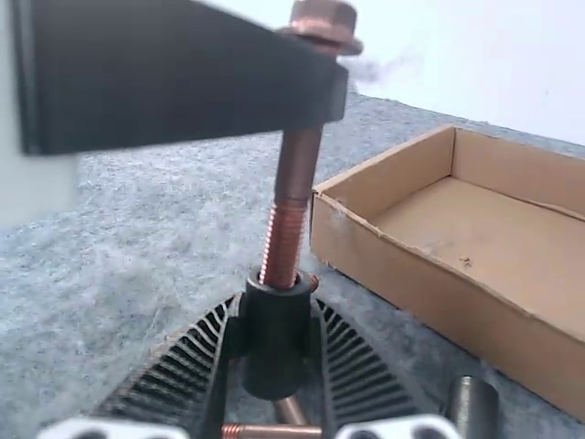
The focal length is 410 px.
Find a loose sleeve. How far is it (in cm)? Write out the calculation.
Location: (471, 402)
Edges: (451, 407), (498, 407)
Span in the image = 498 − 451 = 47 px
True span ≈ 1.8 cm
Distance from the camera = focal length × true span / span in the image = 410 × 1.8 / 47 = 15.7 cm
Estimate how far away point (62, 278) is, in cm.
23.8
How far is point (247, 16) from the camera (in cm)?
56.7
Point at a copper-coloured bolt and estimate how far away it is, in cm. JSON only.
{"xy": [291, 192], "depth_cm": 10.6}
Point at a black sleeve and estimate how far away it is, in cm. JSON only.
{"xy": [275, 343], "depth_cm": 11.2}
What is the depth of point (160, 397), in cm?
7.9
